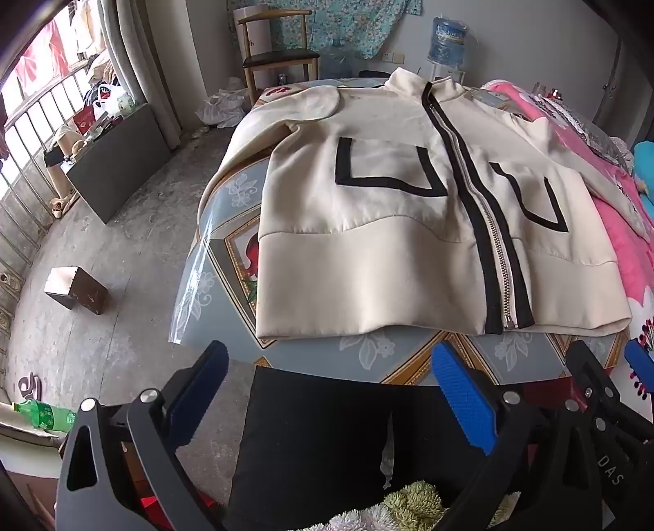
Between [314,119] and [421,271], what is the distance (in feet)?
0.900

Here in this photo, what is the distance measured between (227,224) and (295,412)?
0.200m

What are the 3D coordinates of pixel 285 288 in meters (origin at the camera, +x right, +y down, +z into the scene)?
(-0.033, 0.011, 0.194)

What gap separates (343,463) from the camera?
0.187 meters

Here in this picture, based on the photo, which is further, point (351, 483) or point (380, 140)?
point (380, 140)

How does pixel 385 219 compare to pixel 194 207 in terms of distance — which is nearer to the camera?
pixel 385 219

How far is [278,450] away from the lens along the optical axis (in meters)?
0.189

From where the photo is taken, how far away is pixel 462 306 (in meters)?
0.182

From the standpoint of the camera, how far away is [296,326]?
0.181 m

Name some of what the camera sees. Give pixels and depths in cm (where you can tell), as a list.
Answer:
- round patterned table (229, 241): 23.3 cm
- water bottle (448, 41)
- green bottle (45, 415)
- cream jacket (409, 229): 20.5 cm
- small box (76, 290)
- wooden chair (278, 53)

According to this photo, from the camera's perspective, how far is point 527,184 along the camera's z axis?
25.5cm

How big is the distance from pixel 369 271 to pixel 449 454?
0.209 metres

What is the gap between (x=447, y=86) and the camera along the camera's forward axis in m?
0.381

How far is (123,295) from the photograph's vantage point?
732mm

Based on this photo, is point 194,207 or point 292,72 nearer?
point 194,207

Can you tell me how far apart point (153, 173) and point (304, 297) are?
1443 millimetres

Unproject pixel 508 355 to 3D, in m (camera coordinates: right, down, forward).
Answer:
(0.147, 0.066, 0.157)

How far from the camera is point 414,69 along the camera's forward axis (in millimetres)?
1384
